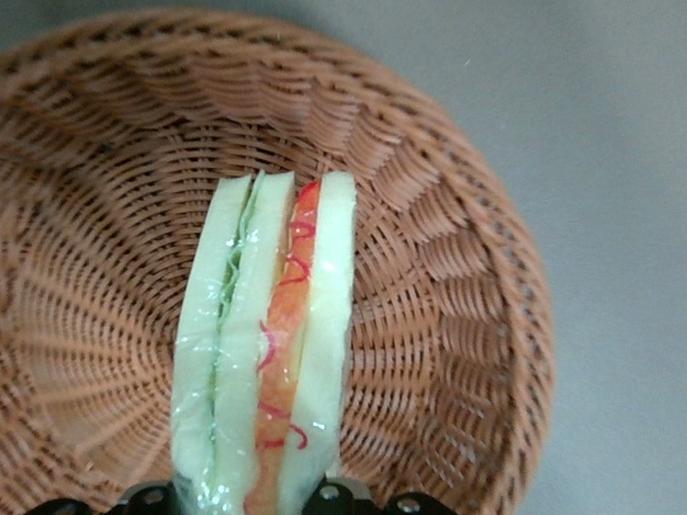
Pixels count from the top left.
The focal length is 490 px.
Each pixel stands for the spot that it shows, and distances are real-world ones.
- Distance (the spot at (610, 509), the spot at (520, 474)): 11.5 cm
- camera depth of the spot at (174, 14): 16.9 cm
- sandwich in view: YES
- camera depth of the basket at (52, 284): 23.3 cm
